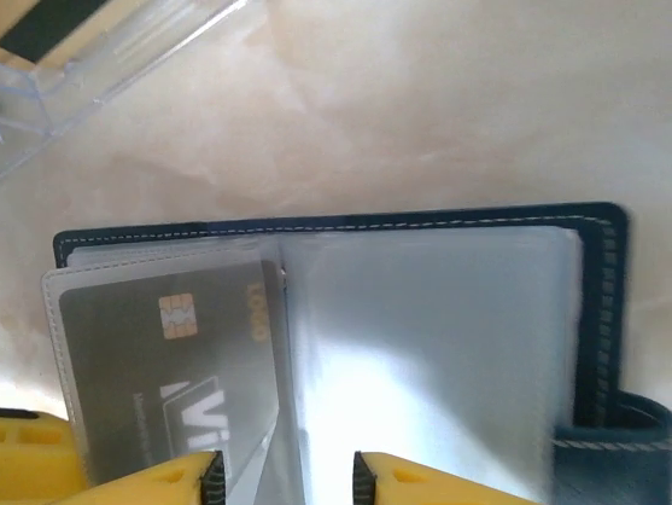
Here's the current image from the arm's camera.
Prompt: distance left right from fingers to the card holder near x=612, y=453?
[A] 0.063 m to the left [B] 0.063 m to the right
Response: B

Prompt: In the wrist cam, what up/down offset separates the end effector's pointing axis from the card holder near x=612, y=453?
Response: 0.005 m up.

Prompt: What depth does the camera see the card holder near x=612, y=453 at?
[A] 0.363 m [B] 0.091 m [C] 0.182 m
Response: B

